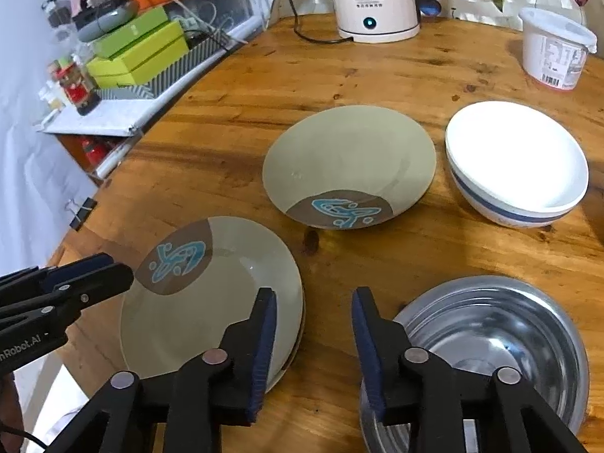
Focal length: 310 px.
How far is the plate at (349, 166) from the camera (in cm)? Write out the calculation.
Real span ≈ 14.9 cm
Edge pixels: (263, 167), (435, 167)
Span in pixels = 435 - 263 = 172 px
Depth = focal length * real span / span in pixels = 310 * 14.9 / 172 = 26.9 cm
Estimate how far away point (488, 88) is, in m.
0.316
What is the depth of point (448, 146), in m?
0.188
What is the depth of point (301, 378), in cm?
18.0
